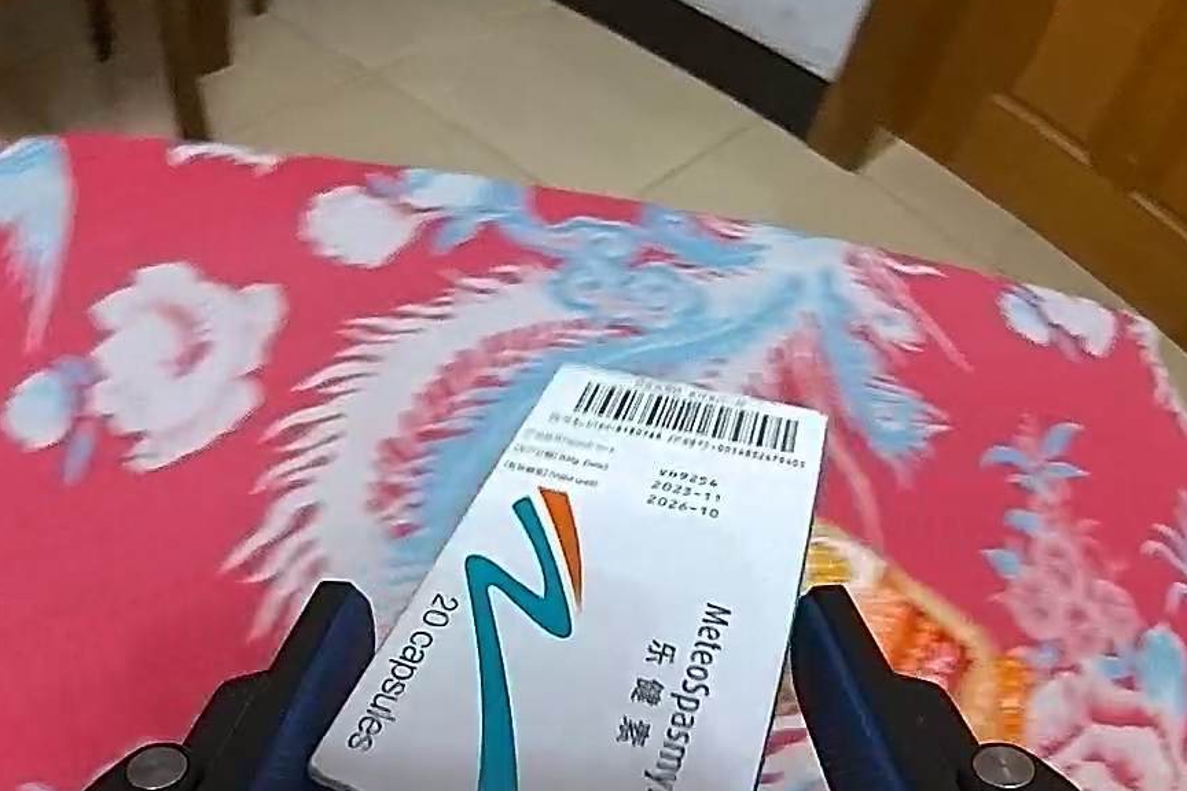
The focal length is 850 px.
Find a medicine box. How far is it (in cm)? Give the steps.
Pixel: (595, 650)
Opposite edges: (418, 590), (781, 692)
Span in pixels = sqrt((781 - 418)^2 + (692 - 590)^2) = 377 px
Actual span ≈ 4.8 cm
Depth = focal length * actual span / span in pixels = 850 * 4.8 / 377 = 10.8 cm
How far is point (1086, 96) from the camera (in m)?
1.247
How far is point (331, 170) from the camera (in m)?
0.289
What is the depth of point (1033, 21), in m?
1.238
